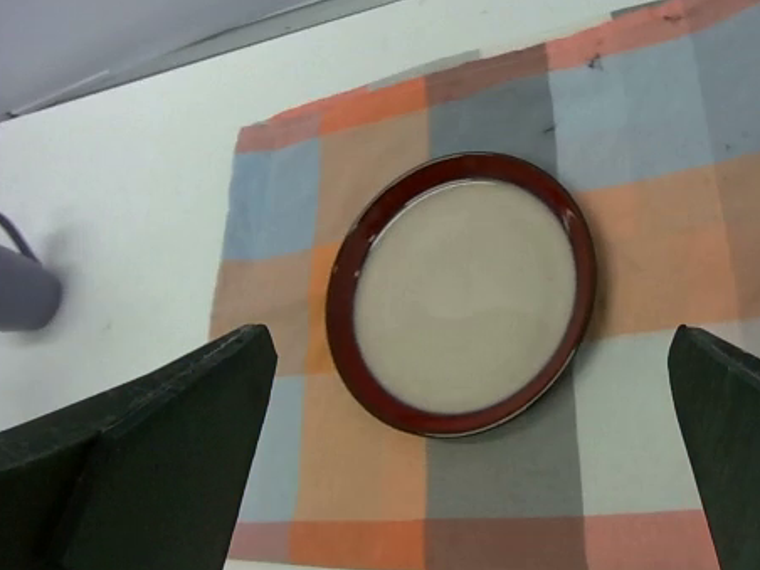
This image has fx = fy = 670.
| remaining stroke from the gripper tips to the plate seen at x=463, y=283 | 8.2in |
